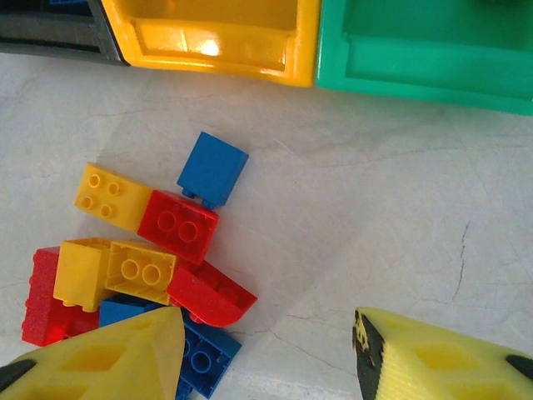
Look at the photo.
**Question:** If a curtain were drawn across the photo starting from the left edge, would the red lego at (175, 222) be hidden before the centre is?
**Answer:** yes

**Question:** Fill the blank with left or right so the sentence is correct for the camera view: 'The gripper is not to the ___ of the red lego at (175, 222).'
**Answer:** left

